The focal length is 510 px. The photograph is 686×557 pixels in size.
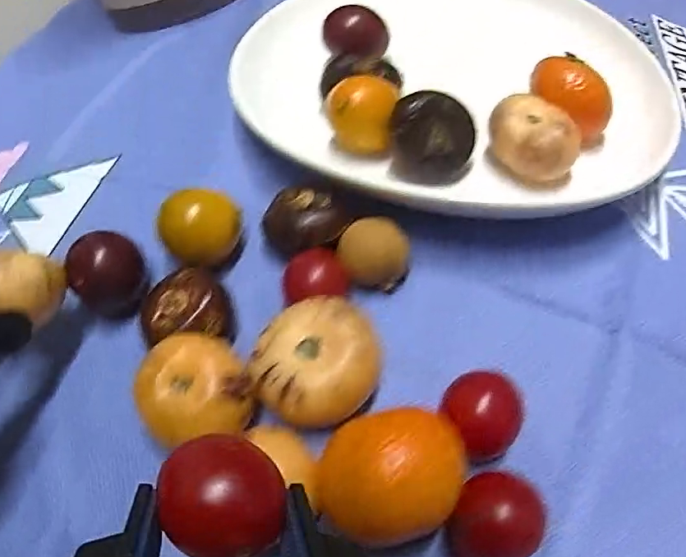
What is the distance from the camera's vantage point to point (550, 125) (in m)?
0.208

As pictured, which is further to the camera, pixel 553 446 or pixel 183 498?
pixel 553 446

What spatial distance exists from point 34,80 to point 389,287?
0.417 m

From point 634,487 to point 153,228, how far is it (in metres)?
0.253

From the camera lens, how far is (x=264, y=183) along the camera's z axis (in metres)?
0.257

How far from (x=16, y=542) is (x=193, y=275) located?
0.472 ft

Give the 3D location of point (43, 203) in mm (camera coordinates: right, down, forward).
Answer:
(-190, -57, 286)

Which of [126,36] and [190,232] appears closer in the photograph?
[190,232]

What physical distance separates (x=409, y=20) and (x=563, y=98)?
0.501ft

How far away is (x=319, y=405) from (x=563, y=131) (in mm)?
160

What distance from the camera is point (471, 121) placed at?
0.717 feet

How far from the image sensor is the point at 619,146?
238mm

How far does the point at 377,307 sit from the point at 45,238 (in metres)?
0.202

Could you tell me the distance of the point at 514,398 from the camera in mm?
160

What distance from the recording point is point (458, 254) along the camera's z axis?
22.0 centimetres

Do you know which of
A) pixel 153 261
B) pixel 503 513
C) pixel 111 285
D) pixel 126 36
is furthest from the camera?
pixel 126 36

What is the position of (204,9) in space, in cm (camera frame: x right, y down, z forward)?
(-10.8, -25.2, 40.5)

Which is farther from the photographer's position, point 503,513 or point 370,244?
point 370,244

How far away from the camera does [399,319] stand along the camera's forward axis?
20.5cm

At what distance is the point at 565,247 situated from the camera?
21.6 centimetres

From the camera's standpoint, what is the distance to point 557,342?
0.628 ft

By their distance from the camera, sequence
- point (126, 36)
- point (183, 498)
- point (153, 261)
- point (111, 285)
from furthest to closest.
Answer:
point (126, 36) > point (153, 261) > point (111, 285) > point (183, 498)

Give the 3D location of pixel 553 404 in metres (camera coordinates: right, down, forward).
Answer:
(0.083, 0.043, 0.178)
